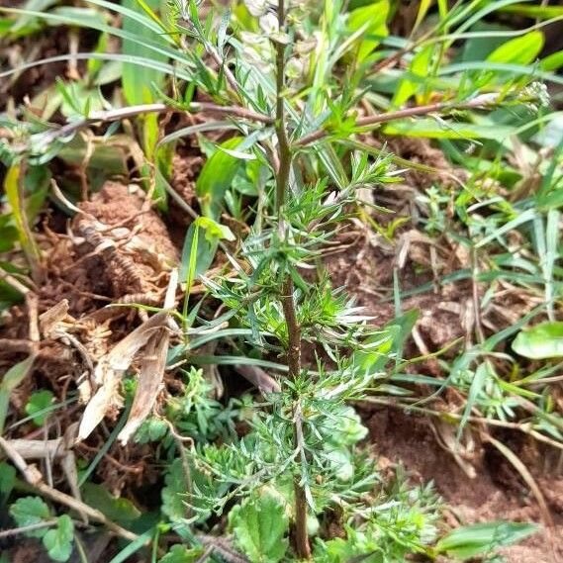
[request] Report the depth value at the broad green leaf at (483, 538). Tell me briefly.
[reply] The broad green leaf at (483, 538) sits about 46.9 cm away.
[request] In the actual world, the clover-like leaf at (59, 539) is how far from the broad green leaf at (483, 538)? Tell me briefly.
[reply] That's roughly 17.9 cm.
[request] Would you say the dry brown leaf at (116, 372) sits under 90 cm away from the camera?
[reply] yes
[request] Distance of the dry brown leaf at (116, 372) relative to the spot at (419, 449)? Tell me briefly.
[reply] I'd say 14.2 cm.
[request] Say whether the spot at (195, 432) sits closer to the lens than the spot at (289, 328) does.
[reply] no
[request] The clover-like leaf at (59, 539): more than 21 cm from the lens or not?
[reply] yes
[request] Please verify whether the lens is less than 100 cm from the spot at (419, 449).
[reply] yes
